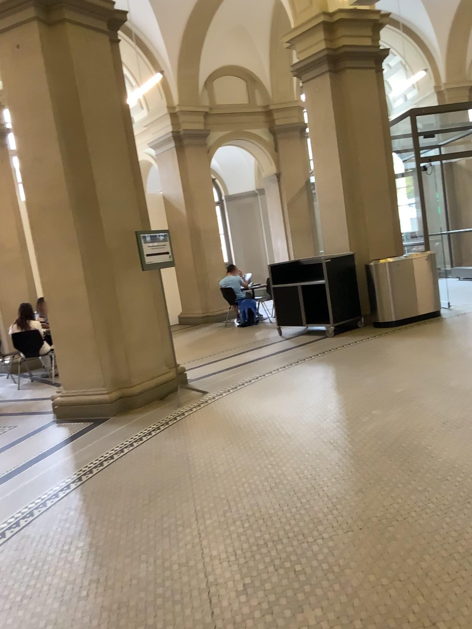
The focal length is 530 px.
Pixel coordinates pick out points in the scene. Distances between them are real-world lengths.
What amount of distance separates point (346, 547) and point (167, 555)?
0.89 meters

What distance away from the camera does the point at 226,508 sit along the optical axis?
9.91ft

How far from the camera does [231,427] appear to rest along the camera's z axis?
4.43 m

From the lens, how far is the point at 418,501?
2.76 meters

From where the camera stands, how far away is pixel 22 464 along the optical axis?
13.9ft

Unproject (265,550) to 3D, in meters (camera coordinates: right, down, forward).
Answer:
(0.14, 1.15, 2.55)

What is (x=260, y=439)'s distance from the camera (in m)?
4.04

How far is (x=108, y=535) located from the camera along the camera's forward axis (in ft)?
9.61

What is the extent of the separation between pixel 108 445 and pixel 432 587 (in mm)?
2938

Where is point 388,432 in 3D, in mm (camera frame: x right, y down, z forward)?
(1082, 856, 3754)

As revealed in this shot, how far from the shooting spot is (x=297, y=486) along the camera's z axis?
3.16 m

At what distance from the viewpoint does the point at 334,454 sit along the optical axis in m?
3.54

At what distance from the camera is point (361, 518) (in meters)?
2.69

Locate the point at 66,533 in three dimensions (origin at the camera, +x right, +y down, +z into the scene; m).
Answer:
(-0.99, 1.28, 3.04)

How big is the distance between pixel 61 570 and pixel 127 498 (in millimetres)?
718
